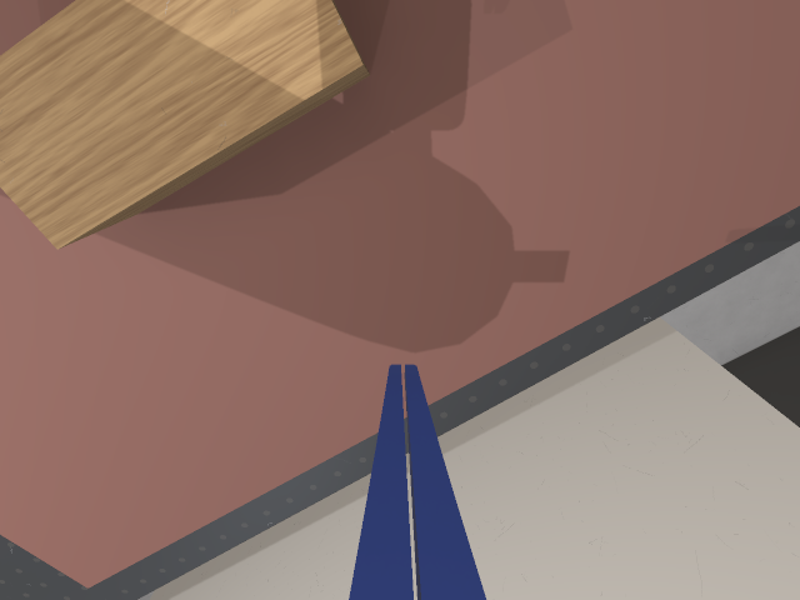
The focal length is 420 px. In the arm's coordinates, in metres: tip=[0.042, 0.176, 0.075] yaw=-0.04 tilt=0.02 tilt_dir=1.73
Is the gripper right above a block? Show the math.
Block: pixel (155, 99)
Spot straight below the gripper: (397, 261)
Error right in the picture ~ -0.073 m
Error up in the picture ~ 0.067 m
Picture right, in the arm's axes = (cos(yaw), sin(yaw)) = (cos(-0.04), sin(-0.04)) = (0.999, -0.040)
Picture up, in the arm's axes = (-sin(yaw), cos(yaw)) = (0.040, 0.999)
Move = error right * picture right + error up * picture up = -0.073 * (0.999, -0.040) + 0.067 * (0.040, 0.999) = (-0.070, 0.070) m
New position = tip + move = (0.042, 0.176) + (-0.070, 0.070) = (-0.028, 0.246) m
Distance to move = sqrt((-0.070)**2 + 0.070**2) = 0.099 m
Lined up (within 0.02 m)? 0.099 >= 0.02, so no
